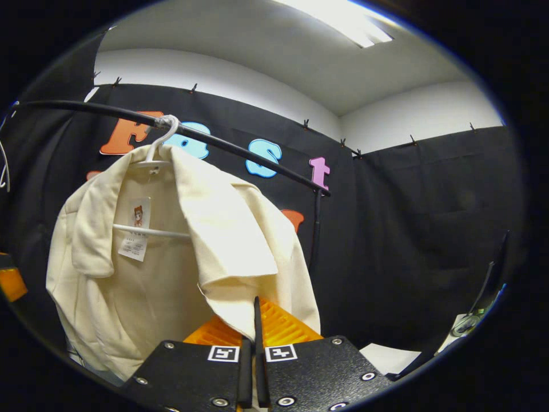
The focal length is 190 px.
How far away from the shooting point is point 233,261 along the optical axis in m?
0.117

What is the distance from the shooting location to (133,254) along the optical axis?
0.193 meters

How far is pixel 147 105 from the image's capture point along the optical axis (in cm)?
68.8

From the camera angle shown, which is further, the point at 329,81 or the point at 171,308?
the point at 329,81

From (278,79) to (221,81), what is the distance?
88.1cm

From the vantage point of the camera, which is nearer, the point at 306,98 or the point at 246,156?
the point at 246,156

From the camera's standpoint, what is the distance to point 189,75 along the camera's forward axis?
3.981 ft

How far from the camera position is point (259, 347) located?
69 millimetres

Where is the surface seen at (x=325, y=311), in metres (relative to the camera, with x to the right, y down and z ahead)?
(0.403, 0.849, 1.088)

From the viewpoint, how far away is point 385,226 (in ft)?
3.765

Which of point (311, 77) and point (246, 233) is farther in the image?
point (311, 77)

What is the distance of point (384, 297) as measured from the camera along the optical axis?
930 millimetres

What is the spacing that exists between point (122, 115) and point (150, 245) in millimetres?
237

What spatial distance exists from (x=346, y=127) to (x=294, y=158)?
183.6 cm

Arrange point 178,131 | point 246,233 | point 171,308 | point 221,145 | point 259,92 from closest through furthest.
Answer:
point 246,233, point 171,308, point 178,131, point 221,145, point 259,92

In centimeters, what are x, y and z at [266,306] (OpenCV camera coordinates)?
(-0.3, 8.4, 11.7)

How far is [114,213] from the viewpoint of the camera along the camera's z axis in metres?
0.180

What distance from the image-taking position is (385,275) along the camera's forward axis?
1.010m

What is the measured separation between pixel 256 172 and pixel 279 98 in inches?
61.09

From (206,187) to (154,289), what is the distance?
185 mm

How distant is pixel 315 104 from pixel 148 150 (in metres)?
2.679

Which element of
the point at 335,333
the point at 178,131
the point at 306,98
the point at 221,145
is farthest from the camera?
the point at 306,98

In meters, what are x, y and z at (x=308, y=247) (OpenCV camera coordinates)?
(0.207, 0.276, 1.055)
